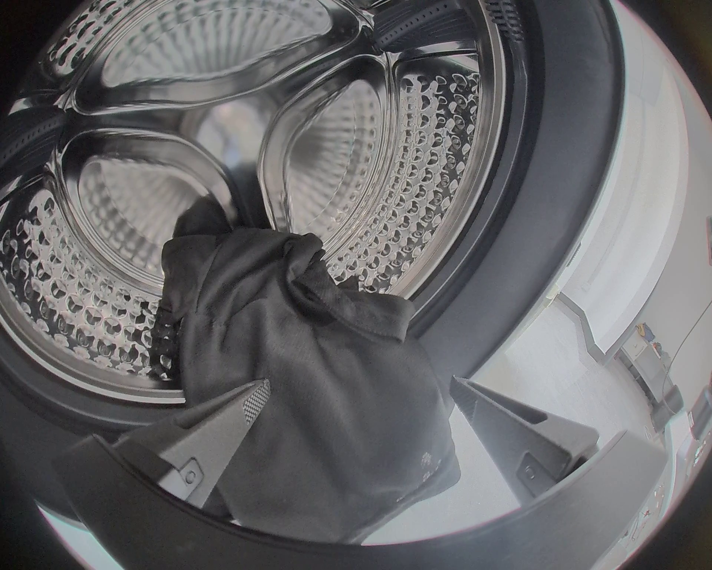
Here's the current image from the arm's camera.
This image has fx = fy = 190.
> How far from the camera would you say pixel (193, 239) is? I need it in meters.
0.19 meters or so.
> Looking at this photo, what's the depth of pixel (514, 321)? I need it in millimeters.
Depth: 100 millimeters.
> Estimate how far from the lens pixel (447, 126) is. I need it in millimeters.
Roughly 197 millimeters from the viewpoint.
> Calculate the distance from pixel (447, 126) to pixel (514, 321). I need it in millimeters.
Best guess: 254 millimeters.
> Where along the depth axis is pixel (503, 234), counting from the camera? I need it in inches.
About 4 inches from the camera.
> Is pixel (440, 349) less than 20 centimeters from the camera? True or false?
true
